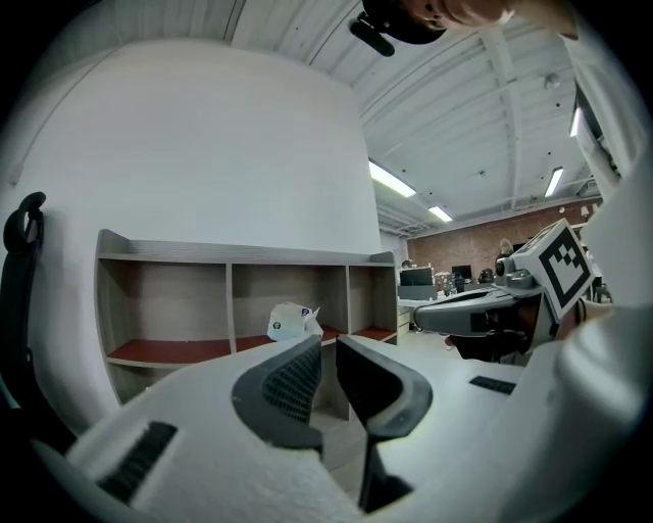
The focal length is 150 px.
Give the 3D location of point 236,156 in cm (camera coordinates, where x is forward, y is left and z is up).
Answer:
(41.7, 30.7, 35.2)

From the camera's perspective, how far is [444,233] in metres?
4.263

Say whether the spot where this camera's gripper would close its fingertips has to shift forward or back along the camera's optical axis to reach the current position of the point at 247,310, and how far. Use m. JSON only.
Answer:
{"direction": "forward", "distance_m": 0.288}

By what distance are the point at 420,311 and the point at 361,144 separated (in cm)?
102.2

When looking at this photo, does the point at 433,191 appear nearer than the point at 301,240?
No

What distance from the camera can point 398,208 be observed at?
356.3 cm

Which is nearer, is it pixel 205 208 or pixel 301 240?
pixel 205 208

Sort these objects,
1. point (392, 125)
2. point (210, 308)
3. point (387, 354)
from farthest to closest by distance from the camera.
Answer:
point (392, 125) → point (210, 308) → point (387, 354)

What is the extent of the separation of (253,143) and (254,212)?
285mm

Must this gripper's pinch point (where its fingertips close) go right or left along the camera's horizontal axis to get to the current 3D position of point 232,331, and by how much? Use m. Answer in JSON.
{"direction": "left", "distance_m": 0.197}

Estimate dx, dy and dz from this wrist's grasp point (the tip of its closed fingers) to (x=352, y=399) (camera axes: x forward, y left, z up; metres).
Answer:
(-0.035, -0.007, -0.032)

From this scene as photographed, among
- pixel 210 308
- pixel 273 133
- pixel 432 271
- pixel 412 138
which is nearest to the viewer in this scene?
pixel 210 308

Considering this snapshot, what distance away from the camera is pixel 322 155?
0.622 metres

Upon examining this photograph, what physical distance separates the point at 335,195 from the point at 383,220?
370.6 centimetres

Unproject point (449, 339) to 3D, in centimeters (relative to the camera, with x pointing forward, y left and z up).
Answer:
(14.9, -15.0, -9.7)

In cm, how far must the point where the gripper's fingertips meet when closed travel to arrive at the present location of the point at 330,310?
40.6

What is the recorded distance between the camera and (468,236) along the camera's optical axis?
362.4 cm

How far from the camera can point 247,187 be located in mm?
433

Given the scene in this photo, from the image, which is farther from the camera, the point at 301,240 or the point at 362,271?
the point at 362,271

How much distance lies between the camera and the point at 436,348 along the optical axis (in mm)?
1918

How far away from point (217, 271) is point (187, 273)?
83 millimetres

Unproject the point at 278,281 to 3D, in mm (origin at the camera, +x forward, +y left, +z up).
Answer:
(458, 151, -62)

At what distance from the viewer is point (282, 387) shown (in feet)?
0.219

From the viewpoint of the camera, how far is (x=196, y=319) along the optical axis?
318 mm

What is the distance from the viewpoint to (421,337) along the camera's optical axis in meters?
2.401

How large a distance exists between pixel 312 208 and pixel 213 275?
39.5 centimetres

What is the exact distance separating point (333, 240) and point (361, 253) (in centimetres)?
15.9
